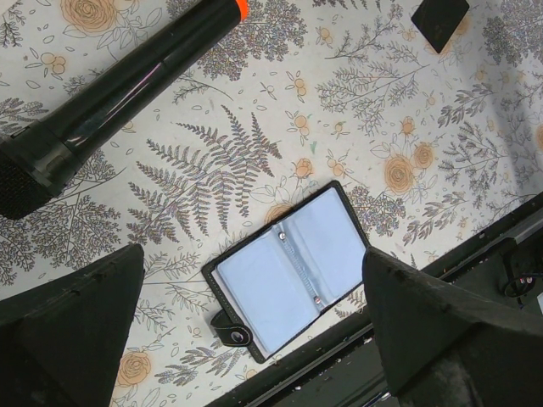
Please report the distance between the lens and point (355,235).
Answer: About 360 mm
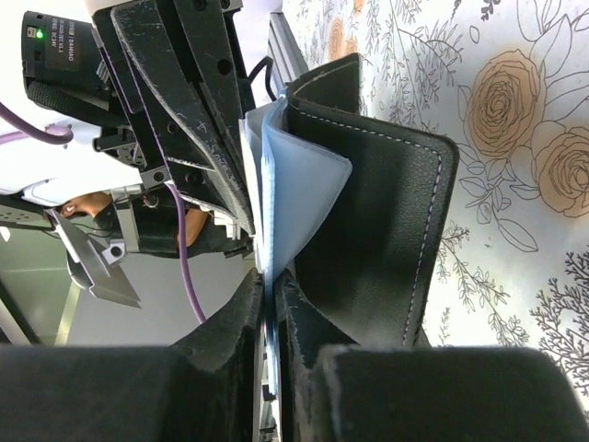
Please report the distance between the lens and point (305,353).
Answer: About 71 mm
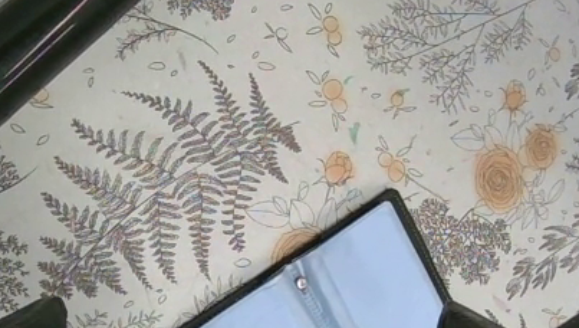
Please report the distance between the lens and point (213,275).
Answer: About 312 mm
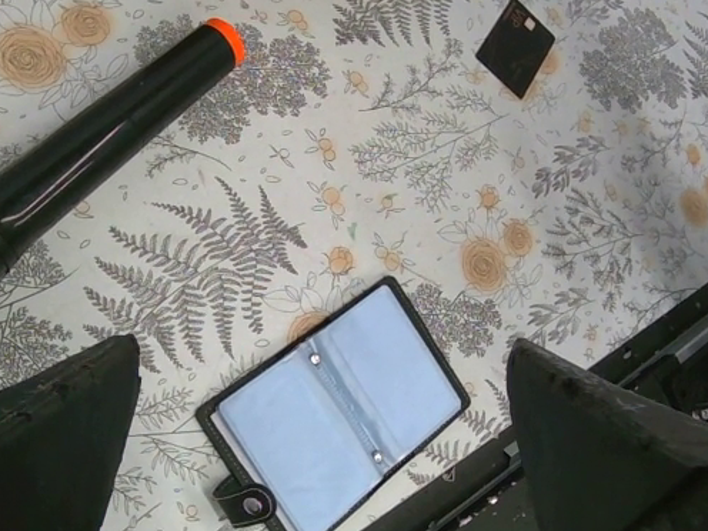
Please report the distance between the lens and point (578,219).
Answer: About 510 mm
